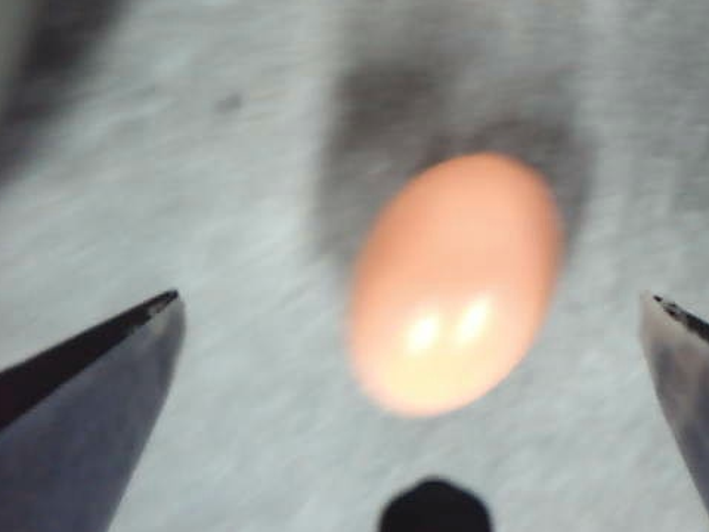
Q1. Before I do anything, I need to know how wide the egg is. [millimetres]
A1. ~42 mm.

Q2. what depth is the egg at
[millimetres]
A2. ~136 mm.

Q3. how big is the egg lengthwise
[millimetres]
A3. ~60 mm.

